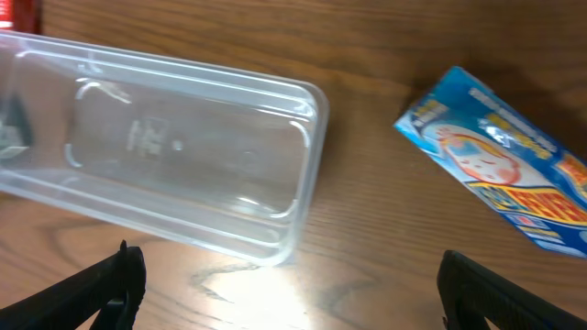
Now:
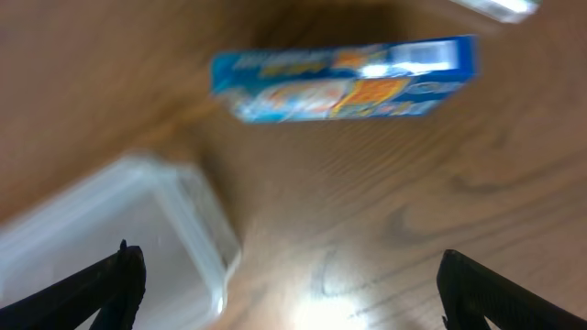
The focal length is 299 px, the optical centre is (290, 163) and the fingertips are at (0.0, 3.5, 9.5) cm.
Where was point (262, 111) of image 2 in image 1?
[423, 134]
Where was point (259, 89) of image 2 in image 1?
[452, 121]
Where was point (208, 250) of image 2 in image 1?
[305, 202]
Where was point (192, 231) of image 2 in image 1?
[305, 181]
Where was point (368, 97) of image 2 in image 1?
[527, 203]
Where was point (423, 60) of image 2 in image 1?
out of view
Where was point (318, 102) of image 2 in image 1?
[481, 170]
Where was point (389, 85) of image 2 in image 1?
[569, 215]
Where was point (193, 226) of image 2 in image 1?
[308, 178]
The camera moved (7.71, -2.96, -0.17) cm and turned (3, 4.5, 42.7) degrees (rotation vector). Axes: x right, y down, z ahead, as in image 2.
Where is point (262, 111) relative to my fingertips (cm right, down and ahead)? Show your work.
Same point in image 1: (423, 134)
Lens distortion: small
Corrected for the turn = (423, 134) rotated by (-3, -4.5, -42.7) degrees = (350, 78)
Parallax in x = 350 − 262 = 88 px
Pixels from centre = 350 − 290 = 60 px
Depth = (focal length × move right − pixels from centre × move ahead) ÷ parallax = (299 × 7.71 − 60 × (-0.17)) ÷ 88 = (2305.29 − (-10.2)) ÷ 88 = 2315.49 ÷ 88 = 26.3 cm
Right of the camera = (x − centre x) × depth ÷ focal length = (262 − 290) × 26.3 ÷ 299 = -2.5 cm
Down from the camera = (y − centre y) × depth ÷ focal length = (111 − 163) × 26.3 ÷ 299 = -4.6 cm
From the fingertips = (right, down, depth) − fingertips = (-2.5, -4.6, 26.3) − (0.0, 3.5, 9.5) = (-2.5, -8.1, 16.8) cm
If I closed now, would that point be between the fingertips? no
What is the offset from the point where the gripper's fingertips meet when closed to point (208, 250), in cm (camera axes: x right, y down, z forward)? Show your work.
Same point in image 1: (305, 202)
Lens distortion: small
Corrected for the turn = (305, 202) rotated by (-3, -4.5, -42.7) degrees = (312, 204)
Parallax in x = 312 − 208 = 104 px
Pixels from centre = 312 − 290 = 22 px
Depth = (focal length × move right − pixels from centre × move ahead) ÷ parallax = (299 × 7.71 − 22 × (-0.17)) ÷ 104 = (2305.29 − (-3.74)) ÷ 104 = 2309.03 ÷ 104 = 22.2 cm
Right of the camera = (x − centre x) × depth ÷ focal length = (208 − 290) × 22.2 ÷ 299 = -6.1 cm
Down from the camera = (y − centre y) × depth ÷ focal length = (250 − 163) × 22.2 ÷ 299 = 6.5 cm
From the fingertips = (right, down, depth) − fingertips = (-6.1, 6.5, 22.2) − (0.0, 3.5, 9.5) = (-6.1, 3.0, 12.7) cm
If I closed now, would that point be between the fingertips? no
